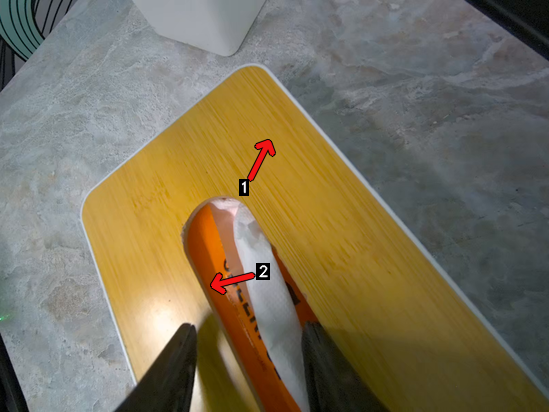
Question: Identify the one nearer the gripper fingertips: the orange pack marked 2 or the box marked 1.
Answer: the orange pack

